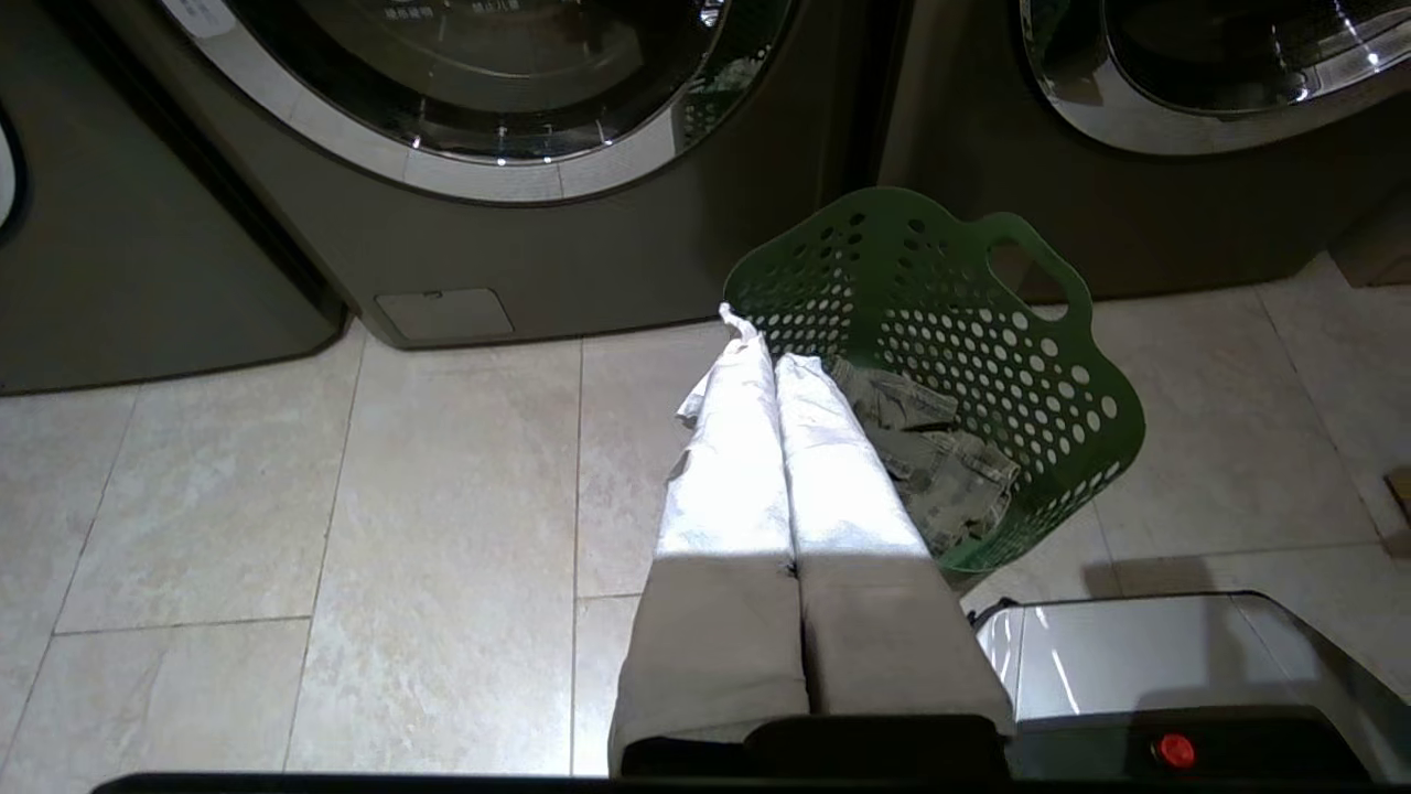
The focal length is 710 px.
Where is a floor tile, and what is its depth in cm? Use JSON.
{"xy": [433, 696], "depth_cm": 83.5}
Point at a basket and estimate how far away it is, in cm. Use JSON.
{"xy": [869, 288], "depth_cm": 88.2}
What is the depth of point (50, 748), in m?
0.832
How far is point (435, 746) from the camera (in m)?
0.809
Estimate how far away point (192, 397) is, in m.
1.042
